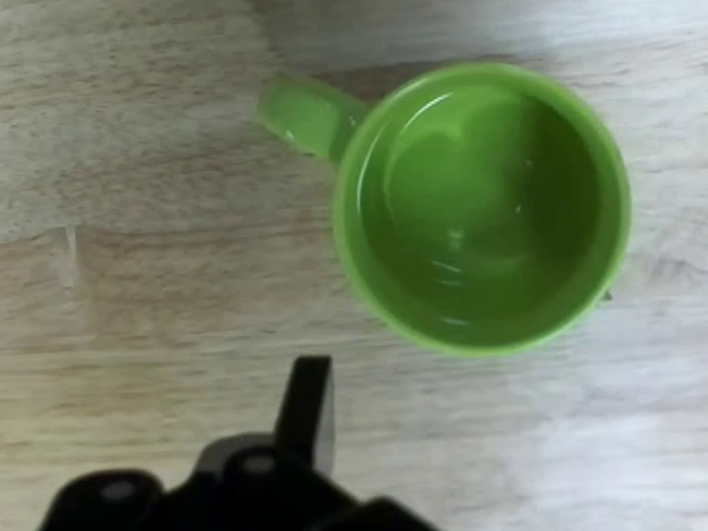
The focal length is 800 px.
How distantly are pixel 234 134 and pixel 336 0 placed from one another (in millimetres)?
67

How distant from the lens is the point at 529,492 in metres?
0.348

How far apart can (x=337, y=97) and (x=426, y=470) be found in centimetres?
18.1

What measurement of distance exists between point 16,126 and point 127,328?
0.095m

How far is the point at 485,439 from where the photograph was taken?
13.58 inches

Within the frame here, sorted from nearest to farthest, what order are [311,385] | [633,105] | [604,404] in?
1. [311,385]
2. [633,105]
3. [604,404]

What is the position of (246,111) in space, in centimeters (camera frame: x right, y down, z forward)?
(-4.3, -6.2, 32.6)

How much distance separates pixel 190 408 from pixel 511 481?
147 millimetres

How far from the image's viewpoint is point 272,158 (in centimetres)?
32.9

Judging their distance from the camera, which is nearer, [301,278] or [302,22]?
[302,22]

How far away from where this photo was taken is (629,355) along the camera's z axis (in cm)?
32.7

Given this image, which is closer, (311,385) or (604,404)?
(311,385)

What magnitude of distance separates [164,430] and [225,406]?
3.2 cm

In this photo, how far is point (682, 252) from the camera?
314 mm

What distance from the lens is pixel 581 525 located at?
1.143 ft

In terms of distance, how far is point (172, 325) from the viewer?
1.156ft

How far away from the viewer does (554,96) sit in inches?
9.00

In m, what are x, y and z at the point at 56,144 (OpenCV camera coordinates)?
(-0.123, -0.050, 0.340)

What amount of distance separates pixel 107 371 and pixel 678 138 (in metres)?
0.261

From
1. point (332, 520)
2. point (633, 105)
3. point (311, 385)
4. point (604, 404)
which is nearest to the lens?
point (332, 520)

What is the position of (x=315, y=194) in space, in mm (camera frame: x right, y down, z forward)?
(-15, -29, 330)

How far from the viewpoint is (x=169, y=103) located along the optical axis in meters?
0.330
